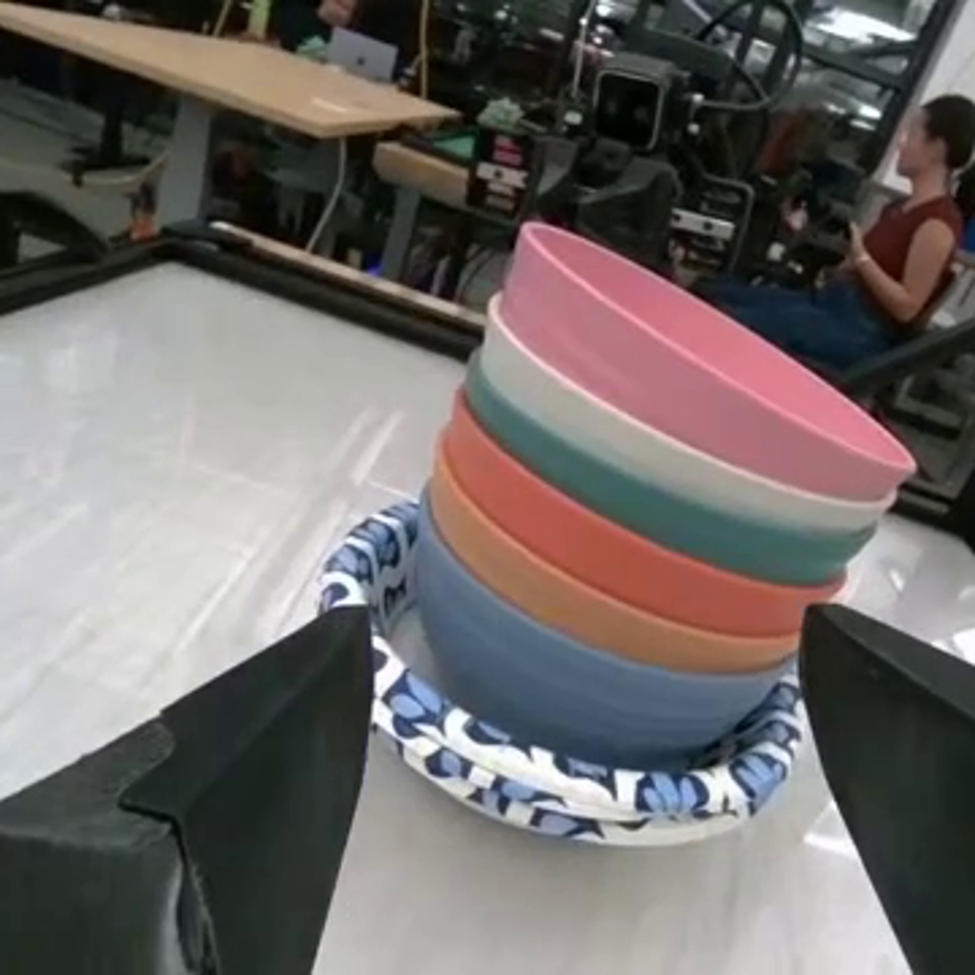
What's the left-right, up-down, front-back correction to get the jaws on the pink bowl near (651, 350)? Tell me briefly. 29 millimetres right, 11 millimetres up and 140 millimetres forward, gripper frame.
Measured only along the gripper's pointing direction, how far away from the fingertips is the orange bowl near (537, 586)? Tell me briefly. Estimated 149 millimetres.
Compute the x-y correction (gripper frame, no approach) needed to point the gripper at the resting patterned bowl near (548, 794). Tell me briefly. You'd move 2 millimetres right and 116 millimetres down.
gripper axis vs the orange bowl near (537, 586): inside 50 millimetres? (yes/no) no
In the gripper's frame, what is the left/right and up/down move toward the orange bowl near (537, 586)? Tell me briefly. Move 1 millimetre left and 63 millimetres down.
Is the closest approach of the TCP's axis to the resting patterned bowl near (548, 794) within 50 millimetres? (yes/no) no
